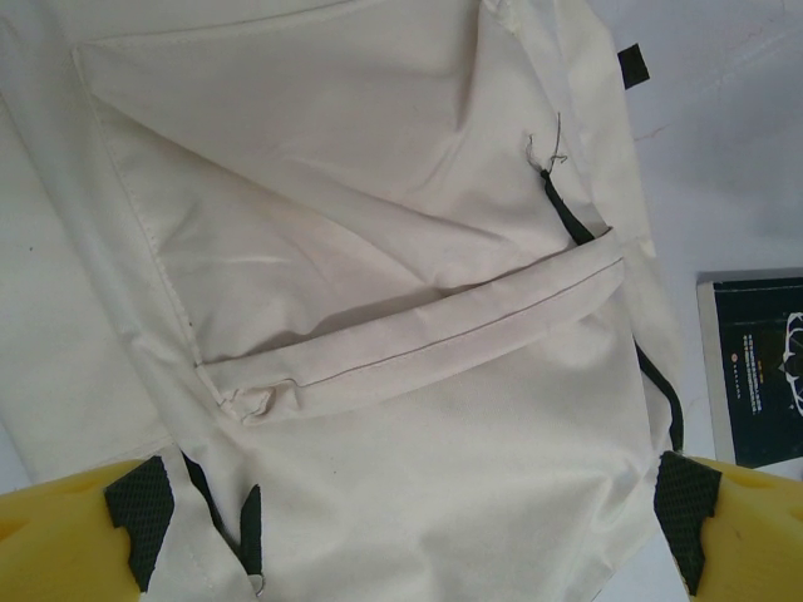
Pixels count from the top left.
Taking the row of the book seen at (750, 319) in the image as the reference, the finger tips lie below it.
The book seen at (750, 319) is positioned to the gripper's right.
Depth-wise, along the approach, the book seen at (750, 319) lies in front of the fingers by 28 centimeters.
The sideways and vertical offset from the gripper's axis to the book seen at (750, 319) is 28 centimeters right and 11 centimeters down.
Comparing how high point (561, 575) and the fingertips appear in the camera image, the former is lower.
